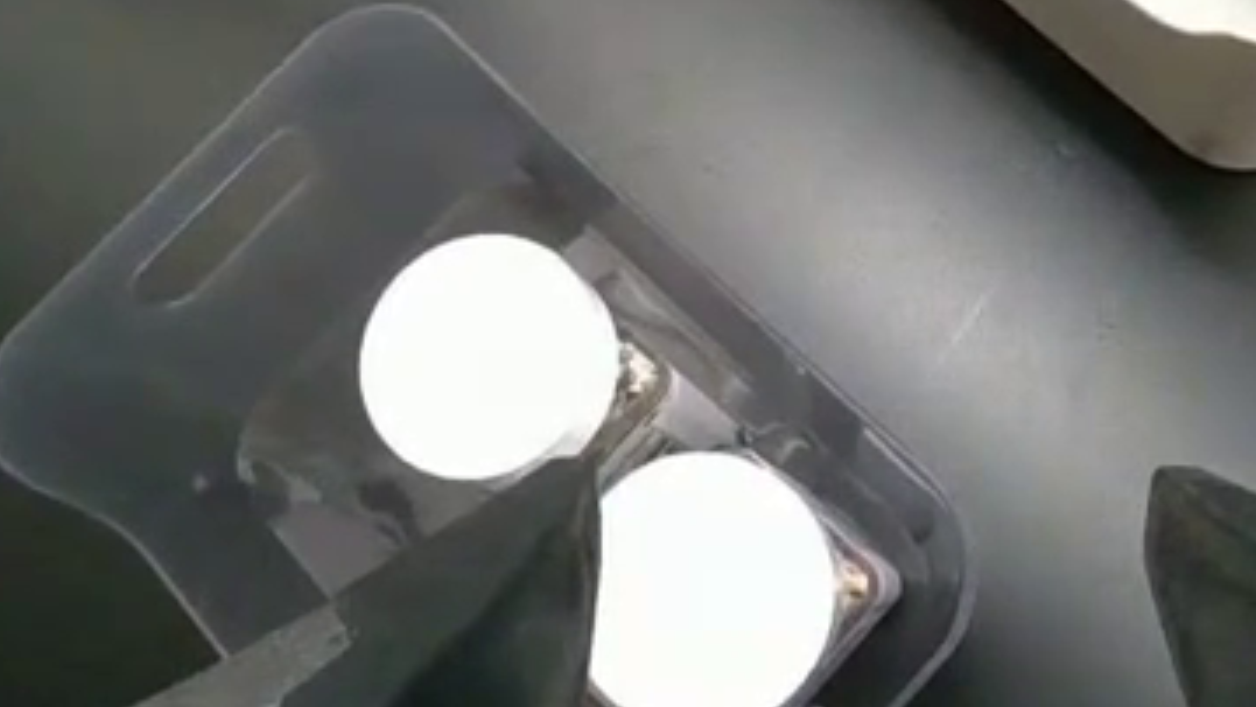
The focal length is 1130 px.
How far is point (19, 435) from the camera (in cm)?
25.1
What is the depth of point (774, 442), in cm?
30.1
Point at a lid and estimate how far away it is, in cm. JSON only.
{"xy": [491, 341], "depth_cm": 20.2}
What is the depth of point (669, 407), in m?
0.242
